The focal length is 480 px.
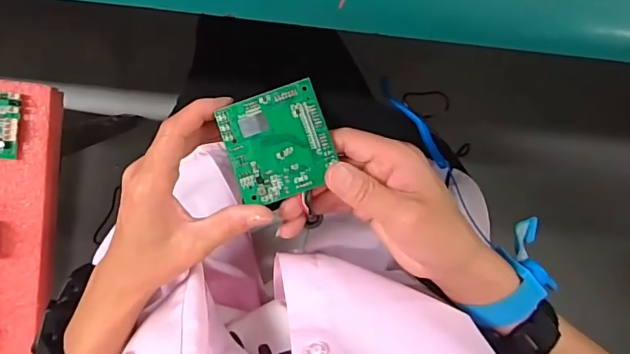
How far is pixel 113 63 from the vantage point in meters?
0.923

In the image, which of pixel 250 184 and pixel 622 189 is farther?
pixel 622 189

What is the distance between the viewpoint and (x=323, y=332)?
0.278 meters

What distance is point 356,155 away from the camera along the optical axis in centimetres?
27.2

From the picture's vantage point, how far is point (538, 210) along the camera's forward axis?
1548mm

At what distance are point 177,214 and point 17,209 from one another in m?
0.257

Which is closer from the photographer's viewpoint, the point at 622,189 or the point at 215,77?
the point at 215,77

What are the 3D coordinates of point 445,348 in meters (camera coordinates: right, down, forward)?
(0.068, 0.089, 0.263)

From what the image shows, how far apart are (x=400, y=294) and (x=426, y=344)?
0.032m

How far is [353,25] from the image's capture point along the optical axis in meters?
0.241

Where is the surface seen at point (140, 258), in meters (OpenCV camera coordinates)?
(-0.101, 0.047, 0.271)

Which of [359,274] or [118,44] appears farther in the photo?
[118,44]

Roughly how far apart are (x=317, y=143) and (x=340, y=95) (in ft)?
0.979

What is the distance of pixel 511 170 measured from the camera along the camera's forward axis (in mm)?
1590

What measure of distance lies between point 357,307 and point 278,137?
0.110m

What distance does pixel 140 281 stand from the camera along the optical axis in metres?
0.278

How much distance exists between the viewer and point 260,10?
231mm

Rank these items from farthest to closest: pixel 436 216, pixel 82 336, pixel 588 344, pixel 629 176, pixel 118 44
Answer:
1. pixel 629 176
2. pixel 118 44
3. pixel 588 344
4. pixel 82 336
5. pixel 436 216

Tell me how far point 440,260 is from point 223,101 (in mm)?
148

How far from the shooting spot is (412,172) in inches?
10.35

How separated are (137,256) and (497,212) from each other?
157.0 cm

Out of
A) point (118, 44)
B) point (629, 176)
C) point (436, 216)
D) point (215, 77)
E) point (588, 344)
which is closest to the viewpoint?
point (436, 216)

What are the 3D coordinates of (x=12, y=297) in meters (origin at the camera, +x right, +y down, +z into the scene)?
(-0.283, 0.112, 0.434)
